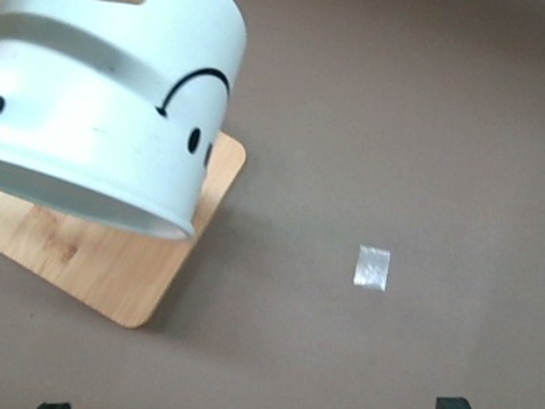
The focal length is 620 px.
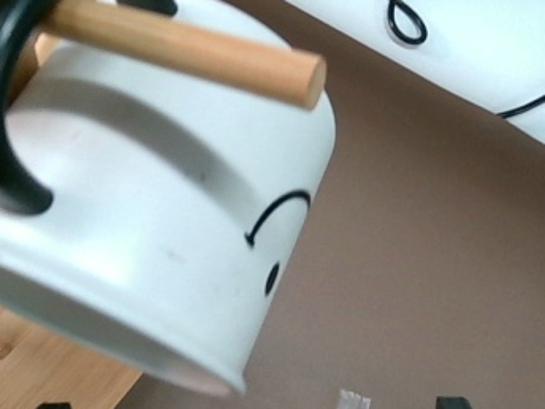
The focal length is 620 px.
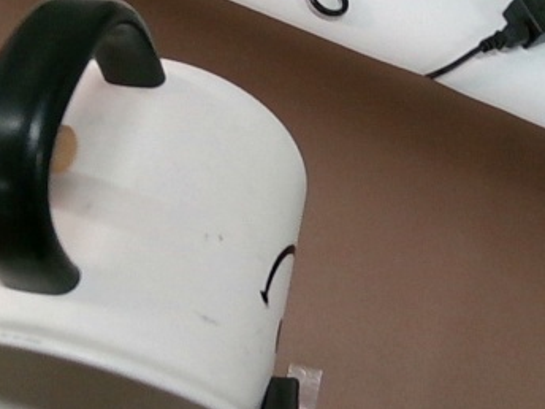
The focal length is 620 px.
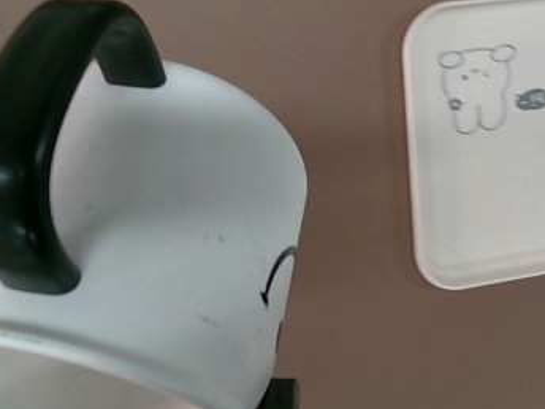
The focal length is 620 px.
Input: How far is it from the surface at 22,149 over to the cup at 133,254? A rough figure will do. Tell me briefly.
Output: Approximately 4 cm.
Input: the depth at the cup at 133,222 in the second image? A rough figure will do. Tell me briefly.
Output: 14 cm, roughly.
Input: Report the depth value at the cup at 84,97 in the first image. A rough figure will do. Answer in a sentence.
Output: It's about 19 cm away.
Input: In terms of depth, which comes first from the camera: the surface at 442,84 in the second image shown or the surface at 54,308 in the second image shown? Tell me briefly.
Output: the surface at 54,308 in the second image shown
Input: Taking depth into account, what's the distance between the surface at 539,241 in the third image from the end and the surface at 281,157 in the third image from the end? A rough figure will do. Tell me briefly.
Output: Roughly 40 cm.
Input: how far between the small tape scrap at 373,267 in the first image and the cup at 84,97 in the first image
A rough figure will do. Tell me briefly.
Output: About 32 cm, straight-line.
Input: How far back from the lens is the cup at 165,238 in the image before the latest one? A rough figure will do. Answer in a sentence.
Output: The camera is 14 cm from the cup at 165,238 in the image before the latest one.
